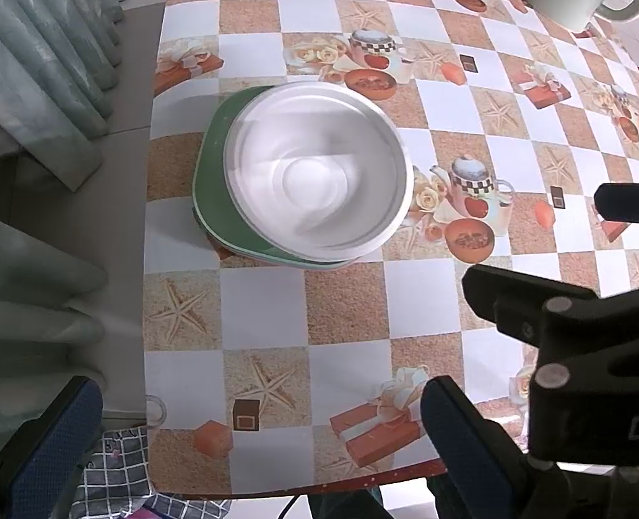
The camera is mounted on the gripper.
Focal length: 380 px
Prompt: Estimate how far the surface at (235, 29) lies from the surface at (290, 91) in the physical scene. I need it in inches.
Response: 6.6 inches

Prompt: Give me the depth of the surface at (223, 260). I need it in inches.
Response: 11.5 inches

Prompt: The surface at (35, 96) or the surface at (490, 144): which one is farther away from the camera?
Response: The surface at (35, 96)

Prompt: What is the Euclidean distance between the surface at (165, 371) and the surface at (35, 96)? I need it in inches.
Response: 24.6 inches

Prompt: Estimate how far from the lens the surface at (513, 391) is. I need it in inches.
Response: 11.8 inches

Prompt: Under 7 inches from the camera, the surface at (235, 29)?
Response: No

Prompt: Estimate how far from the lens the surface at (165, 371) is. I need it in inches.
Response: 10.5 inches

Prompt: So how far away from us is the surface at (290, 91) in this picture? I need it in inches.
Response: 9.9 inches

